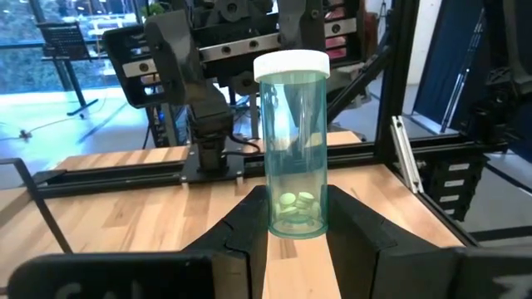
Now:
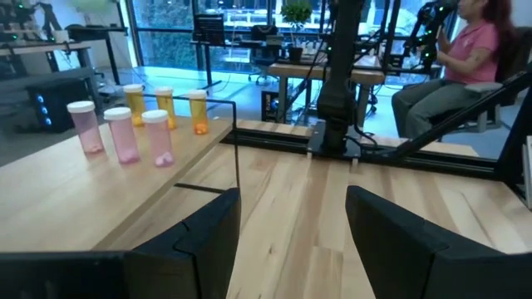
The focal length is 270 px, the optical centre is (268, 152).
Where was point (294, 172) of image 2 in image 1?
[167, 214]
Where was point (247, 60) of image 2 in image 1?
hidden
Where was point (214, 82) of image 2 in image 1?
[88, 103]
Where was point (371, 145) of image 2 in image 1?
[257, 154]
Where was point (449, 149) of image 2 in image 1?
[333, 139]
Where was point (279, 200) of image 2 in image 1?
hidden
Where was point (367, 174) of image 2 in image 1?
hidden
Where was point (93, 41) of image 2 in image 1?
out of view
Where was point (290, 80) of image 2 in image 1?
hidden
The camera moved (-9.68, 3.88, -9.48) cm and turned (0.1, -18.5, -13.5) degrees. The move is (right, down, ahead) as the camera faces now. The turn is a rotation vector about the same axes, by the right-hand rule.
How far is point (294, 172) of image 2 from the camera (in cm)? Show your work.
In image 1: (167, 214)
Lens distortion: small
Corrected for the turn = (167, 214) rotated by (-0.1, 18.5, 13.5) degrees = (247, 196)
Parallax in x = 247 - 294 = -47 px
Pixels from centre = 247 - 268 = -21 px
Depth = (focal length * move right - pixels from centre * move ahead) / parallax = (270 * (-9.68) - (-21) * (-9.48)) / (-47) = (-2613.6 - 199.08) / (-47) = -2812.68 / (-47) = 59.8 cm
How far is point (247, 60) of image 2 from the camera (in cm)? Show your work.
In image 1: hidden, so can't triangulate
Estimated depth ≈ 425.2 cm
